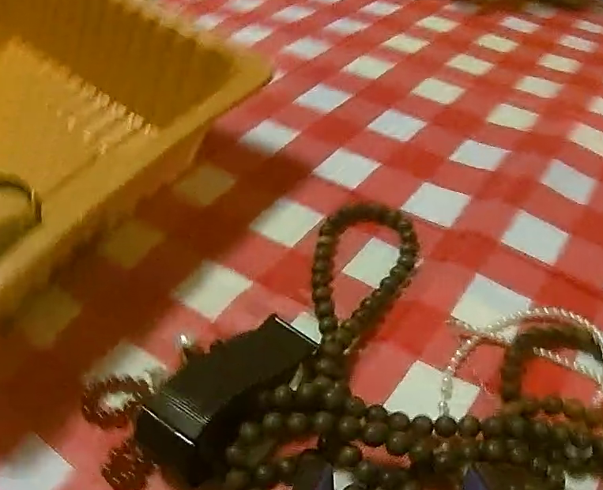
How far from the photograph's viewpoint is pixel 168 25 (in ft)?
1.019

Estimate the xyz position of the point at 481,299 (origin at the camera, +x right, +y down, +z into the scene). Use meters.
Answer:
(0.077, 0.023, 0.245)

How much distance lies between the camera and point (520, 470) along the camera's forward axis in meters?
0.182

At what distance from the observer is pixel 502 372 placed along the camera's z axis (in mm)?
214

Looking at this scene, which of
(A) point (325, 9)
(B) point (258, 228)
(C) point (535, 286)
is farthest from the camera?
(A) point (325, 9)

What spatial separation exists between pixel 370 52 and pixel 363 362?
279mm

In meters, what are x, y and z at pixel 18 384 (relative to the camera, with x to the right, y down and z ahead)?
(-0.122, 0.054, 0.226)

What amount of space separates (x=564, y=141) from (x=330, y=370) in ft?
0.740

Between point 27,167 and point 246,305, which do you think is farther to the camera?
point 27,167

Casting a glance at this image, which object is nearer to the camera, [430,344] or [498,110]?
[430,344]

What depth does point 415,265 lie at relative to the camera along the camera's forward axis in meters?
0.264

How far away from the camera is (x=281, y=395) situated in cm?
19.5

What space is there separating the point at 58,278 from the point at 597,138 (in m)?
0.321

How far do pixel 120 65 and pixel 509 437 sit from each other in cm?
29.8

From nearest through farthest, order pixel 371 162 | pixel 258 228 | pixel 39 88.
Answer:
pixel 258 228 → pixel 371 162 → pixel 39 88

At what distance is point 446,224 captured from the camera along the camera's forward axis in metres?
0.286

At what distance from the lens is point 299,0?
20.00 inches

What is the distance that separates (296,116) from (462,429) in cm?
23.0

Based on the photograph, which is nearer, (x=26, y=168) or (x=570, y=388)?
(x=570, y=388)

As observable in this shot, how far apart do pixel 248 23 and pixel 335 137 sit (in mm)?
188

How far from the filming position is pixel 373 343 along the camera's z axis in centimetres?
23.3

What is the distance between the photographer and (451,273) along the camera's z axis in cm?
25.8

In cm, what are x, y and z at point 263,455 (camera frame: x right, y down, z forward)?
(-1.4, 6.8, 18.6)
